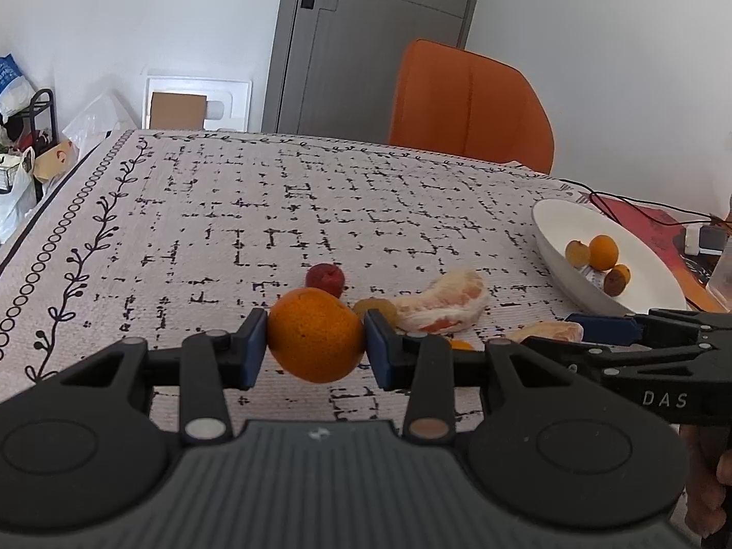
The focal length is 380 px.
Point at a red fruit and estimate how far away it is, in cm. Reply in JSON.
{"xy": [323, 277], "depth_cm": 22.3}
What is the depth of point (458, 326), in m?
0.23
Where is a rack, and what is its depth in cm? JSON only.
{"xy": [41, 103], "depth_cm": 129.4}
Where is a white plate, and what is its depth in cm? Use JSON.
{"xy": [559, 221], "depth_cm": 35.6}
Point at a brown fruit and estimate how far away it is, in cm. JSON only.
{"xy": [602, 246], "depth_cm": 31.1}
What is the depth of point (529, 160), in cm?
80.9
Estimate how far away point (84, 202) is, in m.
0.28
